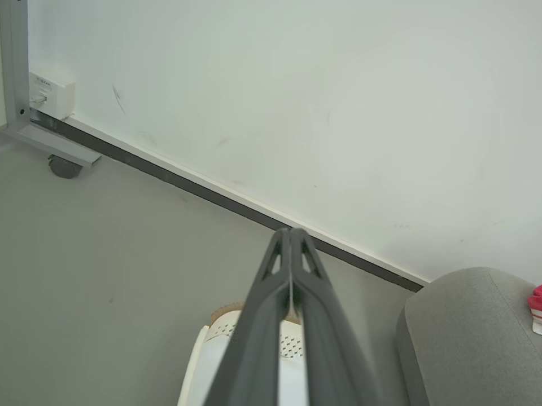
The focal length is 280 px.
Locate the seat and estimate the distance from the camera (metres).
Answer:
(464, 339), 0.497 metres

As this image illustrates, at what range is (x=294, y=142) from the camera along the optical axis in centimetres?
68.7

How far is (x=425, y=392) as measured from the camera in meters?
0.52

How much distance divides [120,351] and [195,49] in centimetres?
60.0

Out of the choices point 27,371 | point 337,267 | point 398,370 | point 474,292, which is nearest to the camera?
point 27,371

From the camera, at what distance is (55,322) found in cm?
44.3

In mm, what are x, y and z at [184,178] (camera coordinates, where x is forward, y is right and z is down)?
(773, -236, -67)

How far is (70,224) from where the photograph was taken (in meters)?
0.58

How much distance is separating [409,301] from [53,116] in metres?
0.99

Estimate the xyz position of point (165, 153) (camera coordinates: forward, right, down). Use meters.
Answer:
(0.746, -0.279, -0.131)

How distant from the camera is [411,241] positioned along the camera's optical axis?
32.21 inches

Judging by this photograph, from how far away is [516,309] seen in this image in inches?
18.62

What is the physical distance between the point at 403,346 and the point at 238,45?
31.10 inches

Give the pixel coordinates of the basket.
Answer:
(223, 330)

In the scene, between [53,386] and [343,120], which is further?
[343,120]

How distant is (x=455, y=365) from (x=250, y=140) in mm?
655

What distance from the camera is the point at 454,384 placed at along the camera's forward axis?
18.54 inches

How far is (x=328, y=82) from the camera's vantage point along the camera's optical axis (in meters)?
0.60

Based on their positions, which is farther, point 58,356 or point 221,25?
point 221,25
